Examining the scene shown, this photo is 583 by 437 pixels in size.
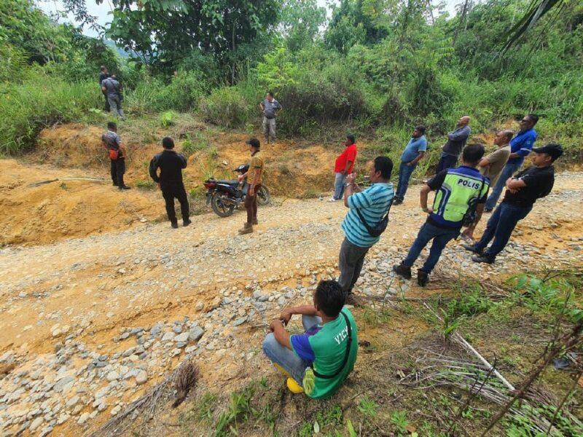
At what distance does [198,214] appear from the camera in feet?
21.1

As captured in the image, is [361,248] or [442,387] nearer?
[442,387]

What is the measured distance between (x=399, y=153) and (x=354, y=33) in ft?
37.9

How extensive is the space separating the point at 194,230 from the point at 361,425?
465 cm

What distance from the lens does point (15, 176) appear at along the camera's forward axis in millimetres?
6977

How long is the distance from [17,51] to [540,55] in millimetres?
21159

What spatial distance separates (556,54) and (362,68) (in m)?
8.25

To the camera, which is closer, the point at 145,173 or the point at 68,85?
the point at 145,173

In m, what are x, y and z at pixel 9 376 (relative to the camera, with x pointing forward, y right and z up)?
(2.67, -2.91, -1.63)

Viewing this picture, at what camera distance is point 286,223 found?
5.32 metres

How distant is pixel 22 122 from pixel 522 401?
486 inches

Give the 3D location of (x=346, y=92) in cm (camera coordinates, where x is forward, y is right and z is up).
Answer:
(902, 191, 440)

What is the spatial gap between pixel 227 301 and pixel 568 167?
34.1 feet

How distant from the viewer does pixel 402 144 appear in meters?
8.11

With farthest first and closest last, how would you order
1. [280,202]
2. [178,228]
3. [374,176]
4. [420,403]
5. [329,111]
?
[329,111] > [280,202] > [178,228] > [374,176] > [420,403]

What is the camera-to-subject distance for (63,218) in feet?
20.3

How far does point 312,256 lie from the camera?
4086mm

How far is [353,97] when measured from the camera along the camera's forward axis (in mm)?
9055

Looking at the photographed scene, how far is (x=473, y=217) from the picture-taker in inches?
117

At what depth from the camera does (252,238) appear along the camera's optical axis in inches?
187

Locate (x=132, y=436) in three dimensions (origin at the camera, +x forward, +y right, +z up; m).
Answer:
(2.01, -1.23, -1.69)

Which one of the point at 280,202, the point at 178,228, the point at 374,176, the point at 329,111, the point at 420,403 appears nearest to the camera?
the point at 420,403

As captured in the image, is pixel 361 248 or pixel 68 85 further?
pixel 68 85
